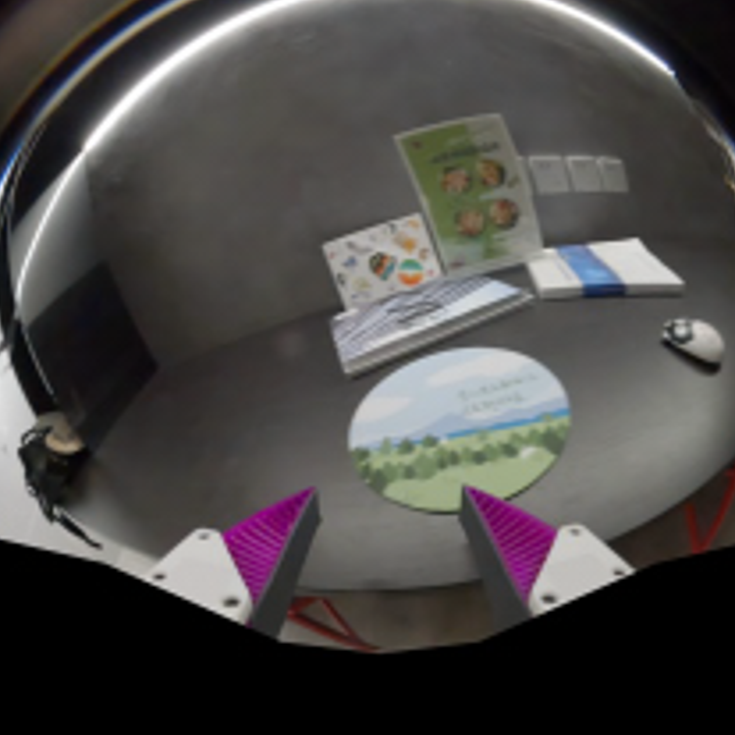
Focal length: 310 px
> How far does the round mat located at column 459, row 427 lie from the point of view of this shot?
271 millimeters.
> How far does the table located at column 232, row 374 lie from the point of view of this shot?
589 millimeters.
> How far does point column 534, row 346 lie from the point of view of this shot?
340 millimeters.
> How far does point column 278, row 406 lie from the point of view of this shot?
421 millimeters.
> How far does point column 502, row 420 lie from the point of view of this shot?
258 millimeters.
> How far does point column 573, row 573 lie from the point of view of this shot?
60 millimeters.
